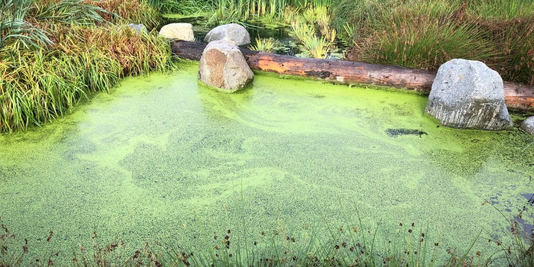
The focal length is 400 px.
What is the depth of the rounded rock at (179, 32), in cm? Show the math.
Edges: (159, 32), (194, 37)
Real span: about 39.9 cm
Span in the image = sqrt((194 - 159)^2 + (37 - 32)^2) = 35 px
Distance = focal length * real span / span in the image = 400 * 39.9 / 35 = 456.0 cm
